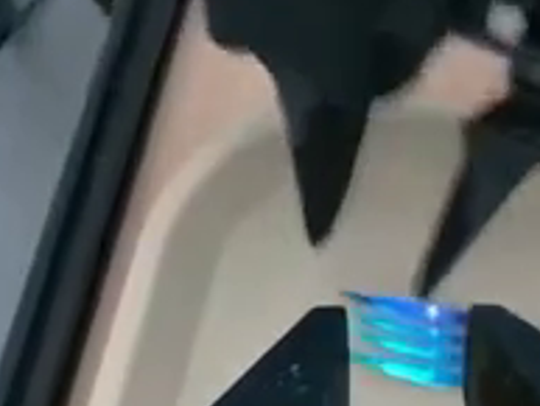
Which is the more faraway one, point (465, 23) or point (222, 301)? Point (222, 301).
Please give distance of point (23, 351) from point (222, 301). Roughly 2.6 inches.
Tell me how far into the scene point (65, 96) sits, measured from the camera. Roughly 51.0 inches.
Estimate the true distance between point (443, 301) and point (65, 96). Roughly 42.1 inches.
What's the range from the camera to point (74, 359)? Roughly 12.2 inches.
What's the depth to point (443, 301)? Roughly 11.8 inches.
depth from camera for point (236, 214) Roughly 12.5 inches.
